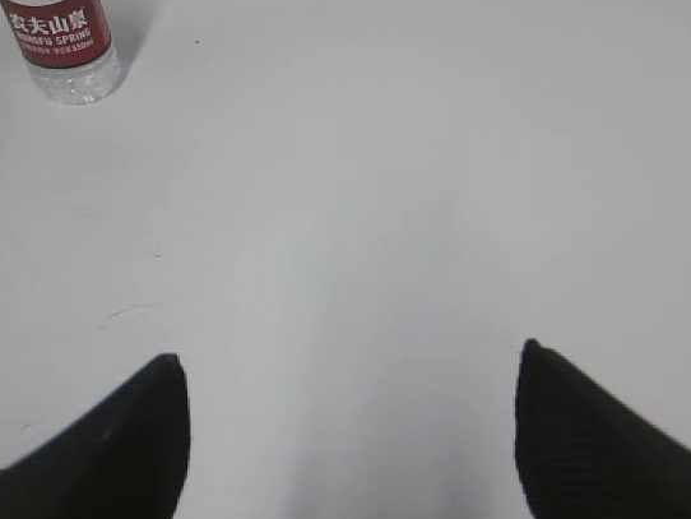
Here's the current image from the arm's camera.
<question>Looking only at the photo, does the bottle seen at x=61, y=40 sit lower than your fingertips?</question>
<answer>no</answer>
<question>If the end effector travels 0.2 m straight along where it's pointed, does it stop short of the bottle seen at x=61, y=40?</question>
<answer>yes</answer>
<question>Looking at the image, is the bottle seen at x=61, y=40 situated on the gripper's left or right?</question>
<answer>left</answer>
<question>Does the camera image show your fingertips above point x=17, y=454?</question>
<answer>yes</answer>
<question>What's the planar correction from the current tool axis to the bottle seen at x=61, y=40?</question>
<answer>0.183 m left / 0.033 m up</answer>
